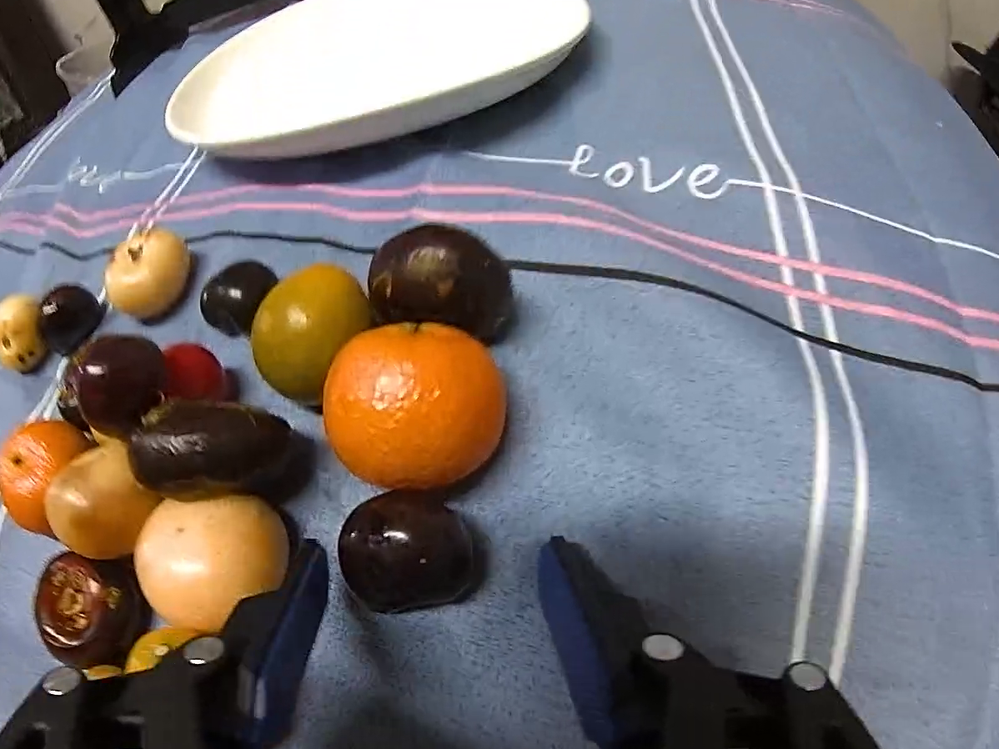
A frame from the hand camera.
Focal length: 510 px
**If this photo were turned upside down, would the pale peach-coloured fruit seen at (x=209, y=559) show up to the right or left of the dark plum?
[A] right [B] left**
[A] right

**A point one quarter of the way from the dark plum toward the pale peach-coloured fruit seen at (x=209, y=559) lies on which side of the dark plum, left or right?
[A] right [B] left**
[B] left

